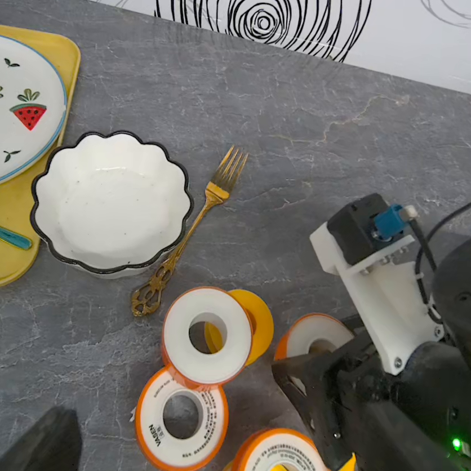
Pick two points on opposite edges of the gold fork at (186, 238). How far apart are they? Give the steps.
Real size ≈ 21.6 cm
Opposite edges: (135, 316), (245, 152)
Size in the image = √((245 − 135)² + (316 − 152)²) = 197 px
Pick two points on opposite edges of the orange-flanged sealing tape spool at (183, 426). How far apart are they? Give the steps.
Real size ≈ 6.9 cm
Opposite edges: (135, 409), (223, 441)
Size in the image = √((223 − 135)² + (441 − 409)²) = 94 px
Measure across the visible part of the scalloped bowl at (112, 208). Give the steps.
Real size ≈ 13.1 cm
Opposite edges: (84, 269), (136, 136)
Size in the image = √((136 − 84)² + (269 − 136)²) = 143 px
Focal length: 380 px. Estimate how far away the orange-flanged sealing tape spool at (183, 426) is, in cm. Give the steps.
Distance from the camera = focal length × real size ÷ size in the image = 380 × 6.9 ÷ 94 = 27.9 cm
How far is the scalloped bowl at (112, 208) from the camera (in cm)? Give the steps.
Distance from the camera = focal length × real size ÷ size in the image = 380 × 13.1 ÷ 143 = 34.8 cm
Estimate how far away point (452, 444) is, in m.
0.186
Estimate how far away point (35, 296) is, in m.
0.328
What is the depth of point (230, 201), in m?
0.419
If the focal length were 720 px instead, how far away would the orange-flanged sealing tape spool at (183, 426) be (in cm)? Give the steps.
Distance from the camera = focal length × real size ÷ size in the image = 720 × 6.9 ÷ 94 = 52.9 cm
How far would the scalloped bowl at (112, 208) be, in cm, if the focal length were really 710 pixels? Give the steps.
Distance from the camera = focal length × real size ÷ size in the image = 710 × 13.1 ÷ 143 = 65.0 cm
